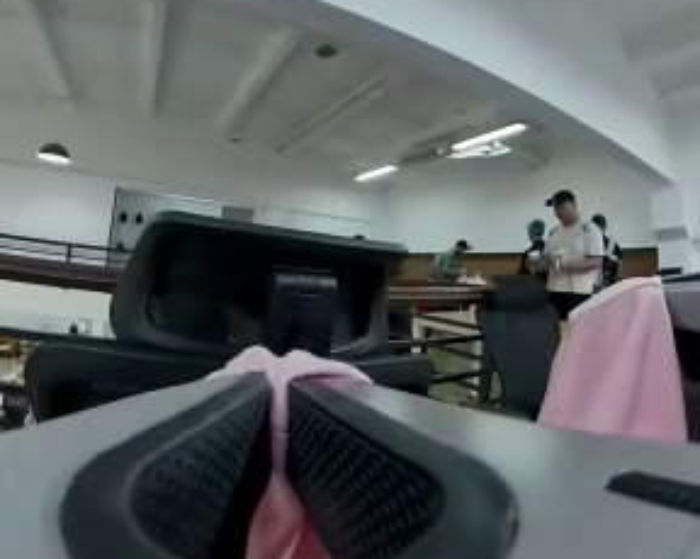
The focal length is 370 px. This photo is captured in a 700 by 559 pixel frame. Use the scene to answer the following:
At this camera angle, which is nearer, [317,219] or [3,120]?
[3,120]

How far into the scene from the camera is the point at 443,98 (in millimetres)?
5020

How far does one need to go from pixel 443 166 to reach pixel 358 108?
2722 millimetres

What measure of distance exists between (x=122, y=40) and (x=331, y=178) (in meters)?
4.903

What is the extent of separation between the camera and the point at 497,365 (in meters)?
1.736

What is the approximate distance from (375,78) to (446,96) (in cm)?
109.1

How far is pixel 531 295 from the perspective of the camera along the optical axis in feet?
6.301

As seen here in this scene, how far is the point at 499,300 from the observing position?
1.824 meters

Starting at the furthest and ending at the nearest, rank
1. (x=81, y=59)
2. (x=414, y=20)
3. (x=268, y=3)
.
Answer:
1. (x=81, y=59)
2. (x=414, y=20)
3. (x=268, y=3)

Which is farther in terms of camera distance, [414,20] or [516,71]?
[516,71]

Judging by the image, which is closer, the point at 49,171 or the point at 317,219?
the point at 49,171

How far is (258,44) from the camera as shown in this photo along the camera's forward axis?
4.011 m

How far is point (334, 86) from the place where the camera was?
16.575ft

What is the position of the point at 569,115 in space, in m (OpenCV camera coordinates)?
(1.649, -1.097, 2.377)

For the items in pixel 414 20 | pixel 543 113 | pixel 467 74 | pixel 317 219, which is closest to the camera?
pixel 414 20

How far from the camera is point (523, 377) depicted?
1.783 metres

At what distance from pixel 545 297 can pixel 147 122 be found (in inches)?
259.93

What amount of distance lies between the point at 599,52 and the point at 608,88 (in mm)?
388

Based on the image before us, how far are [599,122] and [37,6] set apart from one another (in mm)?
5899

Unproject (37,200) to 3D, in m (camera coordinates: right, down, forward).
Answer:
(-5.435, -1.156, 4.881)

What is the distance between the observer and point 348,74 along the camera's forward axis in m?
4.681

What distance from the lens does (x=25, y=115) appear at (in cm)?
433.8

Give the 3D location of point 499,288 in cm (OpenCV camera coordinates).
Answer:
(73.6, 5.7, 182.9)
